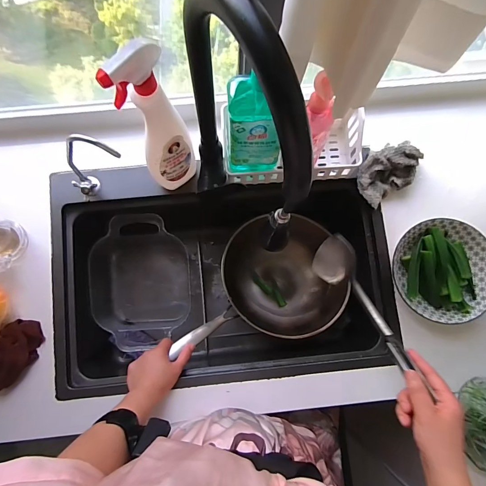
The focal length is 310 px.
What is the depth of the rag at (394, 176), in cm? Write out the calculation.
Opposite edges: (359, 192), (418, 149)
Real size ~ 15.0 cm
Apparent size = sqrt((418 - 359)**2 + (192 - 149)**2) = 73 px
Depth = focal length * real size / apparent size = 310 * 15.0 / 73 = 63.7 cm
